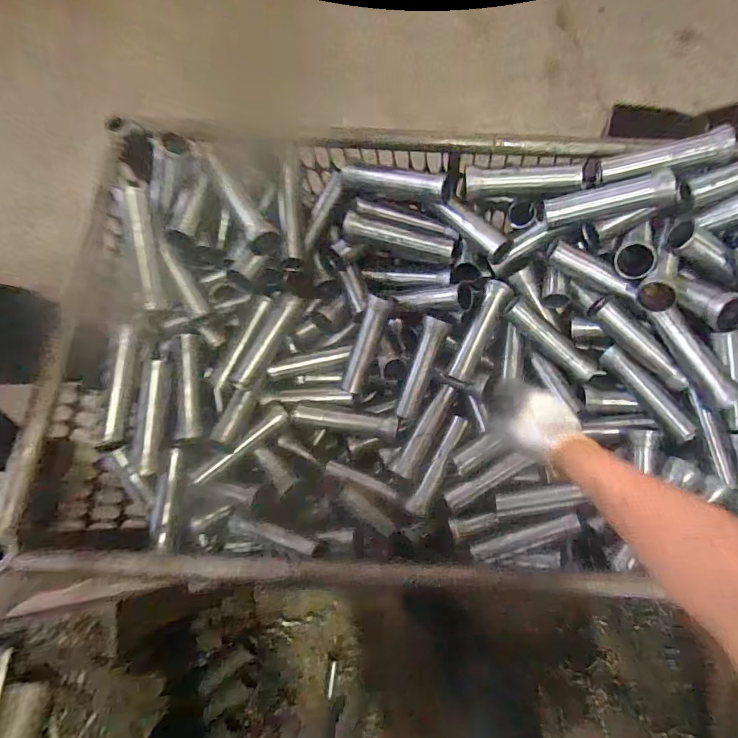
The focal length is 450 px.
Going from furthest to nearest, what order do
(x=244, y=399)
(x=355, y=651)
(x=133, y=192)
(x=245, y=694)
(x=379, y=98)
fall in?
(x=379, y=98), (x=355, y=651), (x=245, y=694), (x=244, y=399), (x=133, y=192)

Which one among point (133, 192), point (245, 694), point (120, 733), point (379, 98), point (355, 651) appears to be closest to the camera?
point (120, 733)

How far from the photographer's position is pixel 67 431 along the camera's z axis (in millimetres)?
749

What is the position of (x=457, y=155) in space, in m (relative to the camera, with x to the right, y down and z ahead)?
(0.155, -0.355, 0.755)

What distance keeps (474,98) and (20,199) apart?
1.421 meters

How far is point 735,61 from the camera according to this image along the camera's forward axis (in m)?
1.365

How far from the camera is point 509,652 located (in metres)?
1.044

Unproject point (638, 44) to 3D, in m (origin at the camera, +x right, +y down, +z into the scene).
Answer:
(0.900, -1.072, 1.426)

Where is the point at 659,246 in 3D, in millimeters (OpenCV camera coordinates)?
(479, -200, 687)

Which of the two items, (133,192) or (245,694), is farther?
(245,694)

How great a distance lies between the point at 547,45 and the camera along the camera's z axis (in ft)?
4.878

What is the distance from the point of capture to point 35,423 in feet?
2.139

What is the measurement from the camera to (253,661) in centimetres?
98.8

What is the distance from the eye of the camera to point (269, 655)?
108.2 cm

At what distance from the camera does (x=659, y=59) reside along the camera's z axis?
55.77 inches

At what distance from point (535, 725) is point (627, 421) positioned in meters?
0.789

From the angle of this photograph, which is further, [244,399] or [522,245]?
[244,399]

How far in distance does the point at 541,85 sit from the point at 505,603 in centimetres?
162.7

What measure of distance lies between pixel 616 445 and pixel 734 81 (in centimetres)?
146.5

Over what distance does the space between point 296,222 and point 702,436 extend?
0.765m

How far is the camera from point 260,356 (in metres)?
0.852

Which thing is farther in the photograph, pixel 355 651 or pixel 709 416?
pixel 355 651

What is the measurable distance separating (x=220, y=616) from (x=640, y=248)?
43.28 inches
